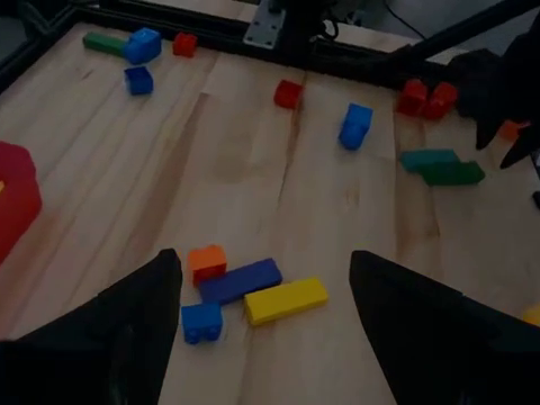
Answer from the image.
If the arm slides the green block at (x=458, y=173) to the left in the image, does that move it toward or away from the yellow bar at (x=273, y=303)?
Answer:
Toward.
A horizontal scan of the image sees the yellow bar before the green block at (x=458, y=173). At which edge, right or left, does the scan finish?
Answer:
Right.
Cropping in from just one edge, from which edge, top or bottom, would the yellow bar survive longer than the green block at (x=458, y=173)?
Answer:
Top.
